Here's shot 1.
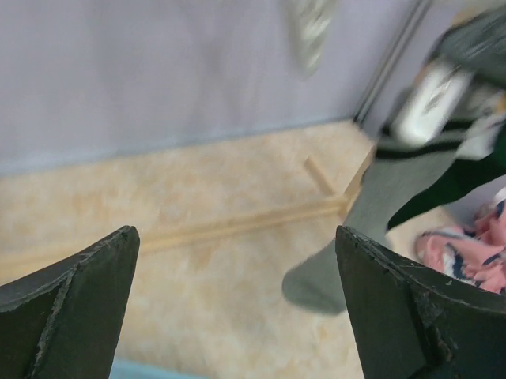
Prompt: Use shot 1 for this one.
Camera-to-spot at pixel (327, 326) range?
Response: 50.3 cm.

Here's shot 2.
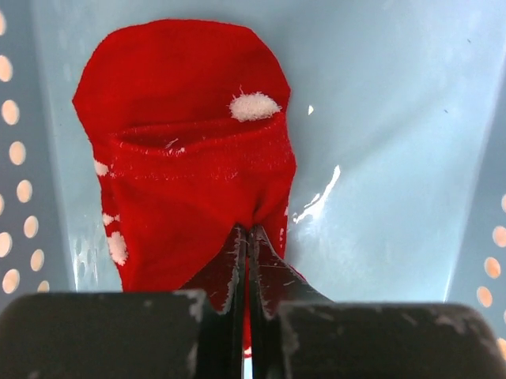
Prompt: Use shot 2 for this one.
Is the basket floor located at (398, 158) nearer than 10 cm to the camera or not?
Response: Nope.

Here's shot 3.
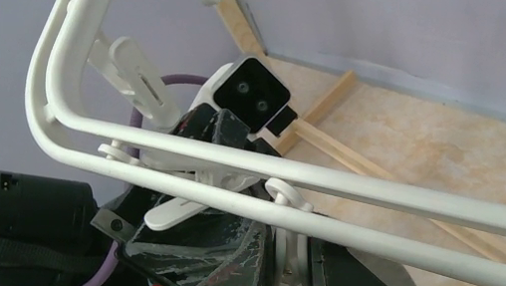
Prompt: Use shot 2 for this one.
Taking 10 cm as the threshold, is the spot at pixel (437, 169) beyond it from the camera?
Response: Yep.

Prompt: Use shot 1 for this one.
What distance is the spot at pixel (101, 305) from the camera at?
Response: 10.5 cm.

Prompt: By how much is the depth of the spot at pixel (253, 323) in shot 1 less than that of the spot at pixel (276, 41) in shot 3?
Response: 43.2 cm.

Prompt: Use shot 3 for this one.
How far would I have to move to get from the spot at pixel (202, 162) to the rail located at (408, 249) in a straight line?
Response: 7.8 cm.

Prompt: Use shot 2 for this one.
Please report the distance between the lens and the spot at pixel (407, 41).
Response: 14.4 cm.

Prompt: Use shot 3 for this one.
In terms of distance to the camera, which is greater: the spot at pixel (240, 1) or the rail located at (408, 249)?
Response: The spot at pixel (240, 1).

